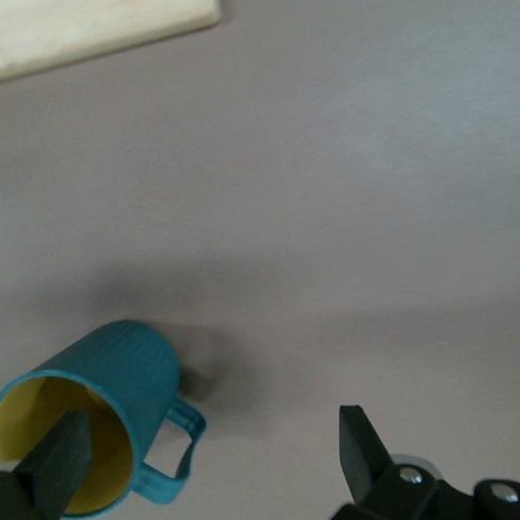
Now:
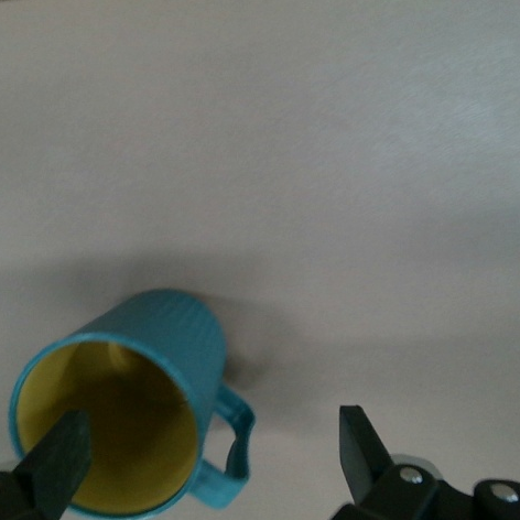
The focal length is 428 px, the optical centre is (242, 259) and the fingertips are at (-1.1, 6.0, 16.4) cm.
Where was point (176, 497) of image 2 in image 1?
[120, 499]
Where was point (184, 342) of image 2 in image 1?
[135, 372]
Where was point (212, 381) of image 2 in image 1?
[159, 402]
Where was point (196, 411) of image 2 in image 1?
[136, 431]
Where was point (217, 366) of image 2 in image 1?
[167, 387]
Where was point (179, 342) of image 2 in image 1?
[130, 372]
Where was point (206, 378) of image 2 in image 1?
[153, 401]
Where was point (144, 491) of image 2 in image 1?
[99, 494]
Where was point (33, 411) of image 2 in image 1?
[7, 430]
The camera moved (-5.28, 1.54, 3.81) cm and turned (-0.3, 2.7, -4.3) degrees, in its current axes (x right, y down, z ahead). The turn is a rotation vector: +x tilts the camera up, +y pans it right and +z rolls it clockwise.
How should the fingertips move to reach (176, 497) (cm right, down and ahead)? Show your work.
Same point in image 1: (120, 499)
Lens distortion: small
With the camera's turn undone = (120, 499) rotated by (0.3, -2.7, 4.3) degrees = (80, 489)
Shift in x = 80 − 176 = -96 px
Pixels from centre = 80 − 242 = -162 px
Depth = (focal length × move right − pixels from centre × move ahead) / shift = (428 × (-5.28) − (-162) × 3.81) / (-96) = (-2259.84 − (-617.22)) / (-96) = -1642.62 / (-96) = 17.1 cm
Right of the camera = (x − centre x) × depth / focal length = (176 − 242) × 17.1 / 428 = -2.6 cm
Down from the camera = (y − centre y) × depth / focal length = (497 − 259) × 17.1 / 428 = 9.5 cm
Offset = (right, down, depth) − fingertips = (-2.6, 9.5, 17.1) − (-1.1, 6.0, 16.4) = (-1.5, 3.5, 0.7) cm
Would the fingertips close on that exact spot? no
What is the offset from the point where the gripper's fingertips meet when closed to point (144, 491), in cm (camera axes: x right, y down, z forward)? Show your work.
Same point in image 1: (99, 494)
Lens distortion: small
With the camera's turn undone = (99, 494) rotated by (0.3, -2.7, 4.3) degrees = (59, 483)
Shift in x = 59 − 144 = -85 px
Pixels from centre = 59 − 242 = -183 px
Depth = (focal length × move right − pixels from centre × move ahead) / shift = (428 × (-5.28) − (-183) × 3.81) / (-85) = (-2259.84 − (-697.23)) / (-85) = -1562.61 / (-85) = 18.4 cm
Right of the camera ≈ -4.3 cm
Down from the camera ≈ 10.1 cm
Offset = (right, down, depth) − fingertips = (-4.3, 10.1, 18.4) − (-1.1, 6.0, 16.4) = (-3.2, 4.1, 2.0) cm
Would the fingertips close on that exact spot? no
